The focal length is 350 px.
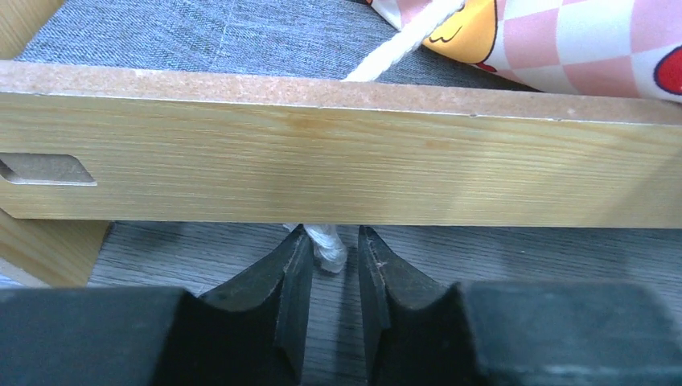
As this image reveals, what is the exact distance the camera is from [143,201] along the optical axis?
0.097 meters

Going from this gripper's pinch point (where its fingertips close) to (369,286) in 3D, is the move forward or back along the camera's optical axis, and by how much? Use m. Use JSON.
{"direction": "back", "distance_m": 0.048}

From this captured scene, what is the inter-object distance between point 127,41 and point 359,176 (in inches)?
3.43

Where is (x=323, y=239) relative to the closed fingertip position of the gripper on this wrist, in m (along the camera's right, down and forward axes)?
(-0.004, -0.001, -0.019)

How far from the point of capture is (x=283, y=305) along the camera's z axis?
77 mm

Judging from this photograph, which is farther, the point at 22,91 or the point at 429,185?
the point at 429,185

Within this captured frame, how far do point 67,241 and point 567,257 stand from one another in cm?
22.4

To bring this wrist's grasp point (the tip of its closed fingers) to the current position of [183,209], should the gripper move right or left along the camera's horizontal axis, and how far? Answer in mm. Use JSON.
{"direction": "left", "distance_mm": 43}

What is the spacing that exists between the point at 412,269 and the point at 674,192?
0.081 metres

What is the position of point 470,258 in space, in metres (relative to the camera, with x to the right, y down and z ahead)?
(0.064, 0.031, 0.170)

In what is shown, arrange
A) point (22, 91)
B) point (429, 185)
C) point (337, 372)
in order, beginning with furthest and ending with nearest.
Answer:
point (337, 372), point (429, 185), point (22, 91)

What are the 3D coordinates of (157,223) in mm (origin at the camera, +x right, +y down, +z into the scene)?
(-86, 13, 162)

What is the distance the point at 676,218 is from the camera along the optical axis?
0.114 m

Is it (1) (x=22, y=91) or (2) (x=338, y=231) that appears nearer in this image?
(1) (x=22, y=91)

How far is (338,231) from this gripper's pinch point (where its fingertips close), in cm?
1.9

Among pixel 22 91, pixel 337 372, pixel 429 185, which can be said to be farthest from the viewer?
pixel 337 372

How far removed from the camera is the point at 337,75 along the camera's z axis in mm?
129

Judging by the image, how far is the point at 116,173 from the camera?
3.42 inches

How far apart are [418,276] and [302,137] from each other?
0.047 meters

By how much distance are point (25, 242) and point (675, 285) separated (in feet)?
0.918

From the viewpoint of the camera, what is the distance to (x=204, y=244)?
159mm

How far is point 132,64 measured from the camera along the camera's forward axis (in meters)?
0.104

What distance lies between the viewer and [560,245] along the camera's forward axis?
0.181 meters

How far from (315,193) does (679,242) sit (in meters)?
0.218

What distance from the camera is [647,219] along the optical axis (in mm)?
113

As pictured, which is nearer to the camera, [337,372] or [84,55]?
[84,55]

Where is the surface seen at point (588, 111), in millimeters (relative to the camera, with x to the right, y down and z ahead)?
(57, -19, 79)
